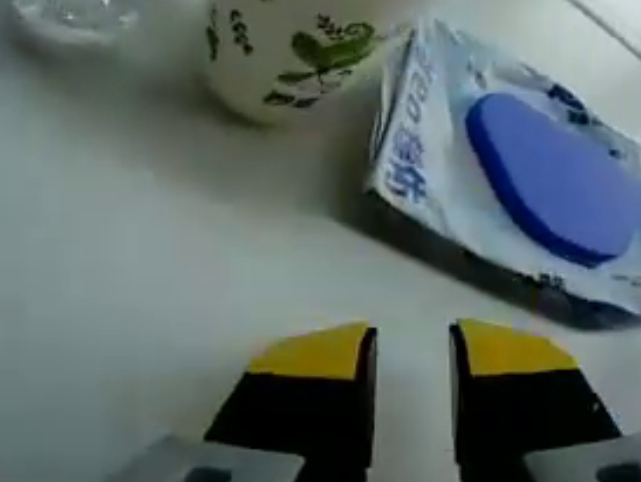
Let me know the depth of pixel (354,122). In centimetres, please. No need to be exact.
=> 17 centimetres
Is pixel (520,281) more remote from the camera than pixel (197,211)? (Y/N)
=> Y
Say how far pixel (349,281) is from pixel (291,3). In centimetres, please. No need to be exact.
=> 8 centimetres
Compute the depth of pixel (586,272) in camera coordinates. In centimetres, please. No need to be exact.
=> 19 centimetres
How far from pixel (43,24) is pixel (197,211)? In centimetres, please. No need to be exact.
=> 7 centimetres
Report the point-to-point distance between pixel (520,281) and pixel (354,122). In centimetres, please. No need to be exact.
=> 9 centimetres
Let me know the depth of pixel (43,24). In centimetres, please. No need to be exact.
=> 12 centimetres
